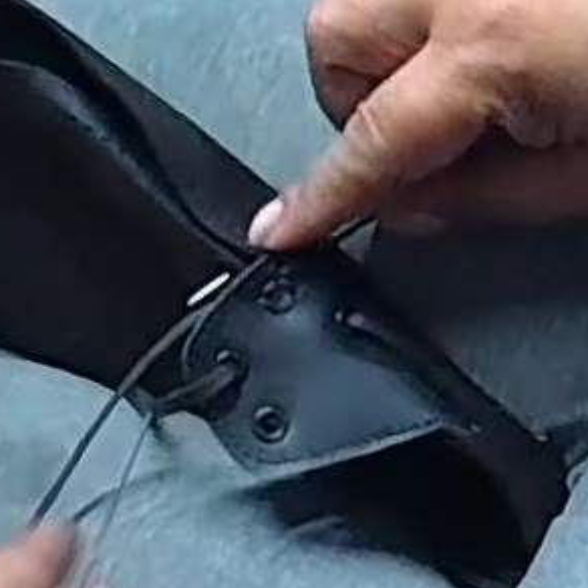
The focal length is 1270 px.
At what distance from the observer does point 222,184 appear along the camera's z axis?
1.051ft

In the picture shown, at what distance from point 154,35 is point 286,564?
14.3 cm

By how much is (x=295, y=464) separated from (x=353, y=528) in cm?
3.8

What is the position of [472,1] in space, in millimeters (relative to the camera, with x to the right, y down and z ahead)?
(38, -63, 276)

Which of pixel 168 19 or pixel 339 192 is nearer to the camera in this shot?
pixel 339 192

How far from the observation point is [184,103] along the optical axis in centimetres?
33.3

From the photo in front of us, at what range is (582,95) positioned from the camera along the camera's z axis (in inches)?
10.72

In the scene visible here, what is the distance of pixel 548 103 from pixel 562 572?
4.34 inches

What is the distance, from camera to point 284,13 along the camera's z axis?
0.347 meters

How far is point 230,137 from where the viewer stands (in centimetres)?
33.0

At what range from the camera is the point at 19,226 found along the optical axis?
13.32 inches

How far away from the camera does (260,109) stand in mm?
334

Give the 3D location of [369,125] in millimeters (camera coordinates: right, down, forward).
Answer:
(17, -38, 292)

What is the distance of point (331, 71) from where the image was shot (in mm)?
300

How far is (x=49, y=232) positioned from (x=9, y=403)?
0.154 ft

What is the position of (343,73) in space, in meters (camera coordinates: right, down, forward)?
(0.012, -0.052, 0.299)

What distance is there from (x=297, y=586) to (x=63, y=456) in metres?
0.069

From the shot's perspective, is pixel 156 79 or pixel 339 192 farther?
pixel 156 79

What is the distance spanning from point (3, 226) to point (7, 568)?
11.9 centimetres

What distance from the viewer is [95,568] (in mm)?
306
